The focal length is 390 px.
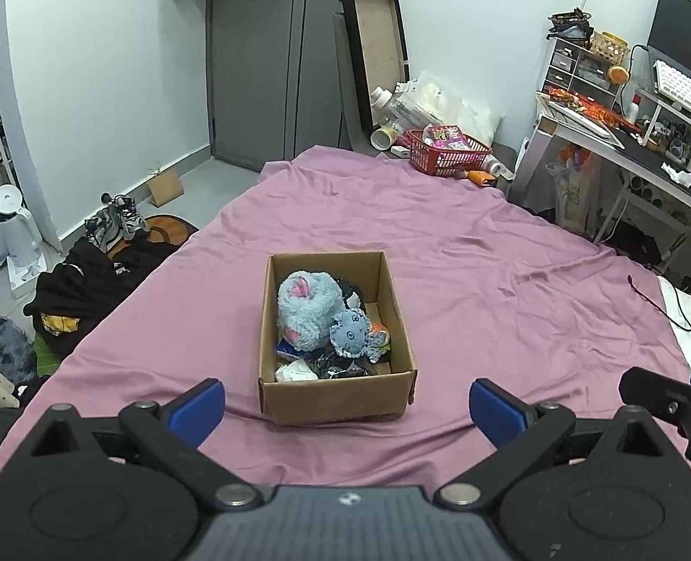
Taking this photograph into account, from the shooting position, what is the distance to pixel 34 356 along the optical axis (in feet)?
2.857

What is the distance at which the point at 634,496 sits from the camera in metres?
0.047

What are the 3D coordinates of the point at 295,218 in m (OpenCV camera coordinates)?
(-0.092, -0.115, 0.702)

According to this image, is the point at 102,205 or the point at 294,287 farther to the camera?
the point at 102,205

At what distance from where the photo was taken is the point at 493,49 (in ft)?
3.325

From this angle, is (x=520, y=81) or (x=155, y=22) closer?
(x=520, y=81)

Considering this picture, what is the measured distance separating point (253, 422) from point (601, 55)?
117.5cm

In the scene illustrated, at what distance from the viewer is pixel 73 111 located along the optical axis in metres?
1.025

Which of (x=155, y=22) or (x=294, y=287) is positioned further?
(x=155, y=22)

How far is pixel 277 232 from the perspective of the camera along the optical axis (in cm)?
67.6

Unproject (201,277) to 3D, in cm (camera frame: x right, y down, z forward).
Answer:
(-22.5, -0.6, 57.6)

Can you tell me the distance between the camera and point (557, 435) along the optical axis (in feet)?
0.245

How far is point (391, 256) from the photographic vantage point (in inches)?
25.60

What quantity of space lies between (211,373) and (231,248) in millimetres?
242

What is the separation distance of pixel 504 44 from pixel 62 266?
153.6 cm

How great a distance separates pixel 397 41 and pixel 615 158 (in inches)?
32.09

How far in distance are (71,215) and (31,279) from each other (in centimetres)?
30.4

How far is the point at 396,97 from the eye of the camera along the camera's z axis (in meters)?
0.976

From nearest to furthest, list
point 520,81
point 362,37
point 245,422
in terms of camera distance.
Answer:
1. point 245,422
2. point 362,37
3. point 520,81

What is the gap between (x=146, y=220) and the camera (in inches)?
54.06

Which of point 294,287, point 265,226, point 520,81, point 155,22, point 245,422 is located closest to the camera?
point 245,422

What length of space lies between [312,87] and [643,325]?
1.376 metres

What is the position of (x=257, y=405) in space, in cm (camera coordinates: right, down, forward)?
(-10.4, 14.7, 43.2)
